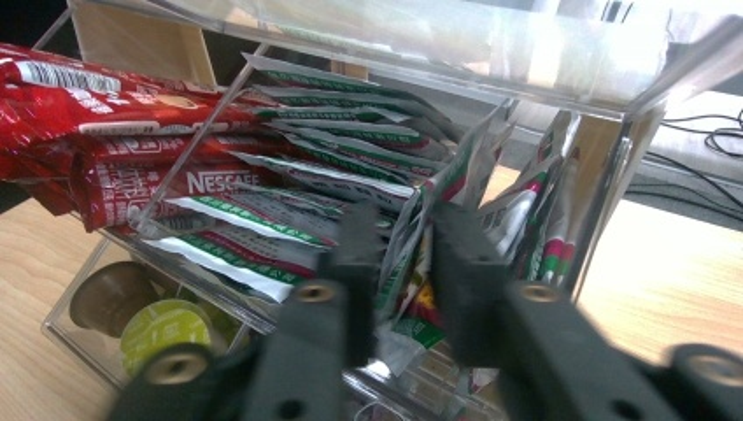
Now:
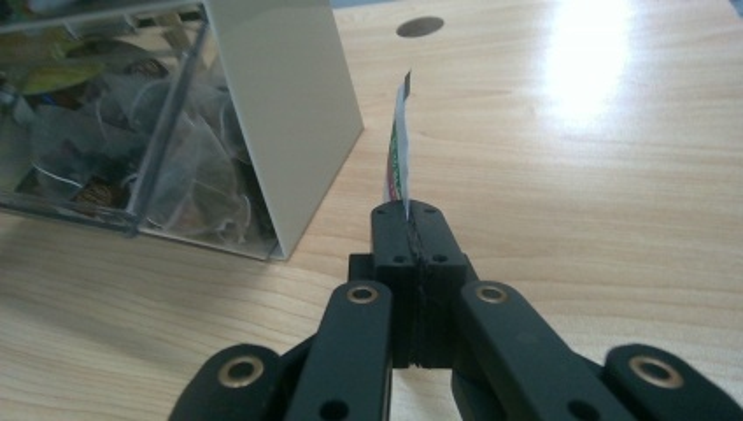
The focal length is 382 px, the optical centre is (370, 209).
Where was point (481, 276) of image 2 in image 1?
out of view
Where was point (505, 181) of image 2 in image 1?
out of view
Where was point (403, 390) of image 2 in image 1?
out of view
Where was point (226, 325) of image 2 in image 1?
out of view
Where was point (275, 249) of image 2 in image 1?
out of view
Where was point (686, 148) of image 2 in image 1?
out of view
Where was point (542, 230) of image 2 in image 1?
out of view
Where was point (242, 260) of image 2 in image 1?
out of view
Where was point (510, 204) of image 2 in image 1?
out of view
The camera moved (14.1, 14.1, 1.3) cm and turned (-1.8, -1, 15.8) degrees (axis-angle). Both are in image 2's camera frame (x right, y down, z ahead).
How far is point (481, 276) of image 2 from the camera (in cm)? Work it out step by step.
In image 1: out of view, so can't triangulate
Depth ≈ 18.2 cm
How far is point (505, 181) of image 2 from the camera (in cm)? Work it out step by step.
In image 1: out of view, so can't triangulate
Depth ≈ 21.9 cm
